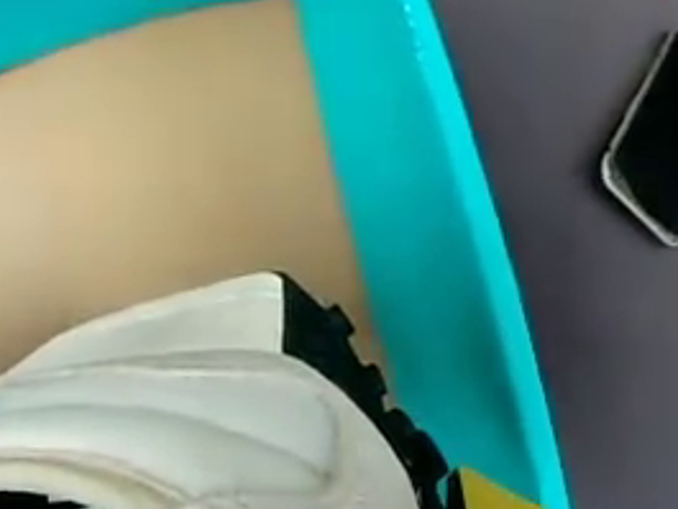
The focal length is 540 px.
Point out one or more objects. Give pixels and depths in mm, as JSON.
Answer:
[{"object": "box wall", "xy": [390, 134], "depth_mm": 166}, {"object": "dark phone", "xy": [671, 134], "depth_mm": 286}]

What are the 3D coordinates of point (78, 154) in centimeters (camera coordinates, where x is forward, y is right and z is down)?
(24.1, -13.0, -4.9)

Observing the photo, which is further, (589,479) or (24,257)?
(589,479)

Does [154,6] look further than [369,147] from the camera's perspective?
Yes

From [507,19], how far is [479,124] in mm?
75

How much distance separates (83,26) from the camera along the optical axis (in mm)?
233

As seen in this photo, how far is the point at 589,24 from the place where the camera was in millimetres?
298

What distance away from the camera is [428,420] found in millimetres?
213

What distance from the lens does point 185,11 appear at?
0.831 ft

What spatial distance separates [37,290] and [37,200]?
0.043 meters

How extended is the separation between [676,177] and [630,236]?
0.166 ft

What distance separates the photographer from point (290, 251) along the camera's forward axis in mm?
253

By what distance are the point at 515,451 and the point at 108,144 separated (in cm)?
22.3

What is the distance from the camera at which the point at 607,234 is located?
11.21 inches

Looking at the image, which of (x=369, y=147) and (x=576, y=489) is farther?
(x=576, y=489)

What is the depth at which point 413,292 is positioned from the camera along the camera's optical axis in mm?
187

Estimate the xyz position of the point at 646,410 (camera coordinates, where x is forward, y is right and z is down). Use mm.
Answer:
(276, 182, 94)

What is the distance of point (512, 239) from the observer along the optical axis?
0.905ft
